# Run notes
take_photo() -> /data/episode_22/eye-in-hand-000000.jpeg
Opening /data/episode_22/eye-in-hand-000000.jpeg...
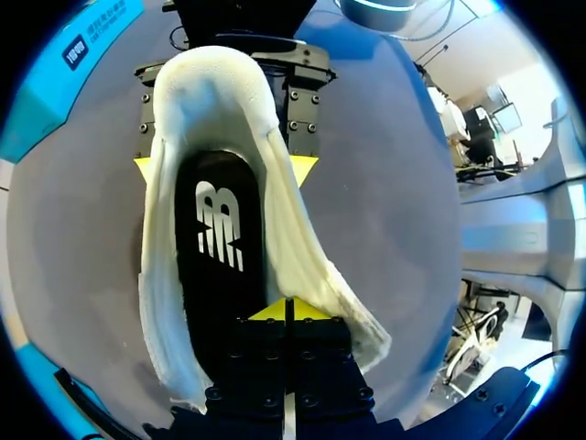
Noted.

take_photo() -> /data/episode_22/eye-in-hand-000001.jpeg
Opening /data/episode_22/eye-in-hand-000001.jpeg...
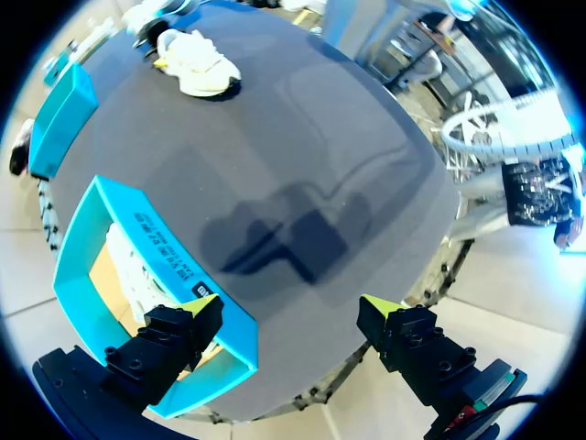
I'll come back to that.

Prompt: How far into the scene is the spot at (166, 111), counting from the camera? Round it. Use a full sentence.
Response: From the lens, the spot at (166, 111) is about 32 cm away.

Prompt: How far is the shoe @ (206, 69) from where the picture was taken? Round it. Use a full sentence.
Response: The camera sees the shoe @ (206, 69) at a depth of 26 cm.

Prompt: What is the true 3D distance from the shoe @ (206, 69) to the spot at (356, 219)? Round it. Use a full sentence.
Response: Between the shoe @ (206, 69) and the spot at (356, 219), the distance is 44 cm.

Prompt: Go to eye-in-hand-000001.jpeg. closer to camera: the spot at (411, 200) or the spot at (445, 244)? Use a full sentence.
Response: Of the spot at (411, 200) and the spot at (445, 244), nearest the camera position is the spot at (411, 200).

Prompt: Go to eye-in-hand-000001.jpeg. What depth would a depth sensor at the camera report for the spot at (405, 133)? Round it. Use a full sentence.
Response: The camera sees the spot at (405, 133) at a depth of 41 cm.

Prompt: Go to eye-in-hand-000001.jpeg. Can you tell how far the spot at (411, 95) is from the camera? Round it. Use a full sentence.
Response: The range from the camera to the spot at (411, 95) is 135 cm.

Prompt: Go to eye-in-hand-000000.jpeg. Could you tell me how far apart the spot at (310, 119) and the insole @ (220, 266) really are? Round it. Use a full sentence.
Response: The real-world distance between the spot at (310, 119) and the insole @ (220, 266) is approximately 11 cm.

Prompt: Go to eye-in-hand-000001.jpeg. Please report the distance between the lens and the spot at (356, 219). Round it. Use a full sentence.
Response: The distance between the lens and the spot at (356, 219) is 38 cm.

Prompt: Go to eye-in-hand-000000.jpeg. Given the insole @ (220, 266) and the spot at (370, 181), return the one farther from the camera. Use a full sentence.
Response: Measured from the camera, the farther of the insole @ (220, 266) and the spot at (370, 181) is the spot at (370, 181).

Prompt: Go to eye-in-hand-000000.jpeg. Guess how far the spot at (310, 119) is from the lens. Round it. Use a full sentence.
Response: The spot at (310, 119) sits 11 cm from the camera.

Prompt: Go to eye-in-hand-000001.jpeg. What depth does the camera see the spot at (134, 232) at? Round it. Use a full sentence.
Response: As far as I can tell, the spot at (134, 232) is 20 cm from the camera.

